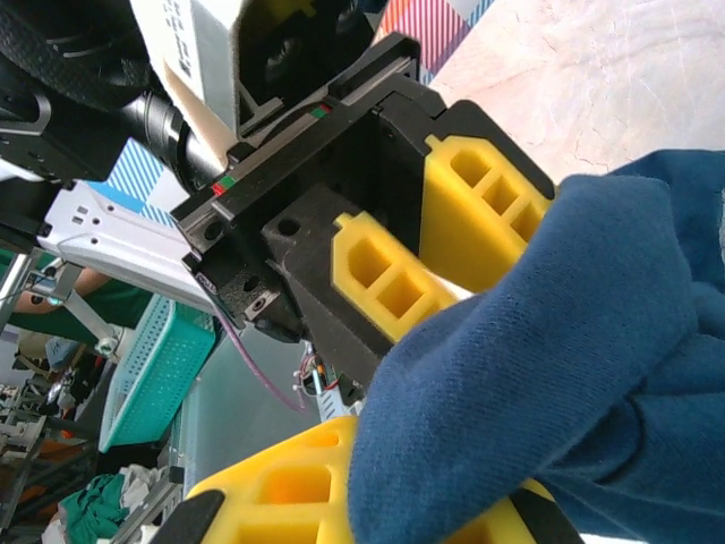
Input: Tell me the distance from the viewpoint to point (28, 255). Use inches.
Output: About 15.6 inches
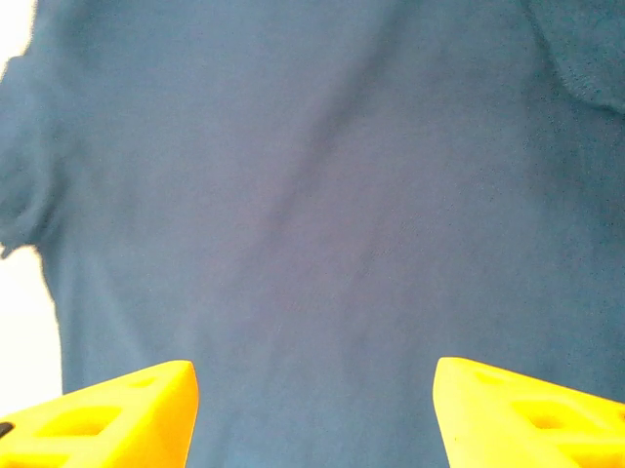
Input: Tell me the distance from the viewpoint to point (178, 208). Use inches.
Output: About 9.8 inches
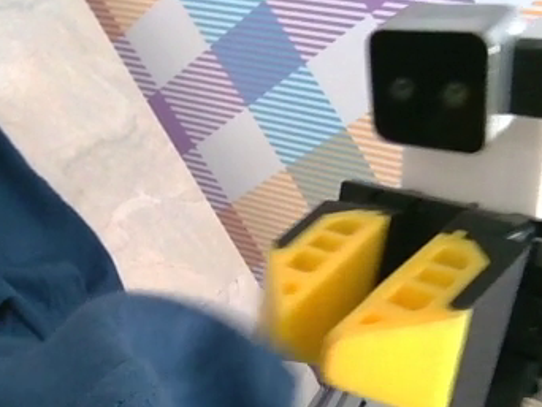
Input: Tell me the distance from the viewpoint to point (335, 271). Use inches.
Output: About 7.5 inches
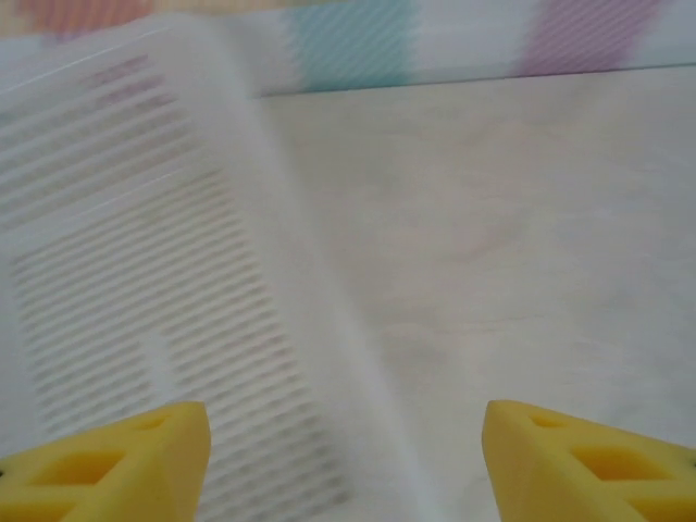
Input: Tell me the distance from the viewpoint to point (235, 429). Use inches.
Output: About 10.9 inches
